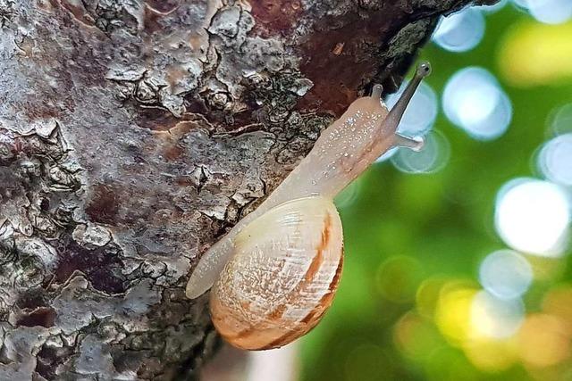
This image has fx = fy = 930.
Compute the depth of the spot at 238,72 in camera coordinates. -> 6.5 cm
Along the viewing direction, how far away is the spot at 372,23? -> 6.5 cm
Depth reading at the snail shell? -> 8.0 cm
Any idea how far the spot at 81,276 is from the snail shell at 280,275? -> 1.7 cm
